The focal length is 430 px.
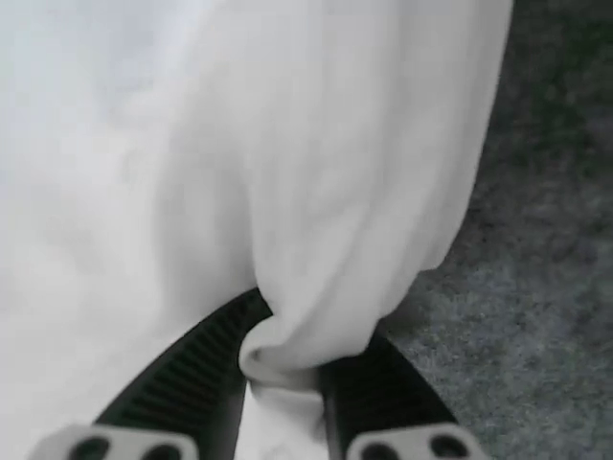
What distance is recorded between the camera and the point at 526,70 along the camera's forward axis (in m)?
0.10

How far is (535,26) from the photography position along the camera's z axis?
0.308 feet

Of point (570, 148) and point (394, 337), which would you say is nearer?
point (570, 148)

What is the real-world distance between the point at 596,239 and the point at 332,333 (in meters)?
0.07

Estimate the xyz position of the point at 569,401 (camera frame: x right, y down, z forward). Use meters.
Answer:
(0.079, 0.053, 0.134)

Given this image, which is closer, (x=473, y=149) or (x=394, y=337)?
(x=473, y=149)

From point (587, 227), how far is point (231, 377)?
0.315 ft

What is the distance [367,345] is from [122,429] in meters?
0.06

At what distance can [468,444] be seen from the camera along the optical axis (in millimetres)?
74

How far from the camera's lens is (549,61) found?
9.7 centimetres

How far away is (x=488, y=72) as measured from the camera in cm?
9.6

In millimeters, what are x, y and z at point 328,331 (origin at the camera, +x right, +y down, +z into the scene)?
(3, 27, 114)

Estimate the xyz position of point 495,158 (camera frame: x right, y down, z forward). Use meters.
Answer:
(0.044, -0.018, 0.106)

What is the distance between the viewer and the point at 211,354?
10.0cm

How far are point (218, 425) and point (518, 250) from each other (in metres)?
0.09

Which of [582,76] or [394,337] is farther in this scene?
[394,337]

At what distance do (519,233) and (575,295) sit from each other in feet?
0.09

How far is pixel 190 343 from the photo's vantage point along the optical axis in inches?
4.02

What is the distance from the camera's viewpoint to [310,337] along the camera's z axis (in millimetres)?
114

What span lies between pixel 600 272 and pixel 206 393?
0.10 metres

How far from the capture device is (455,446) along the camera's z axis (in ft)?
0.24
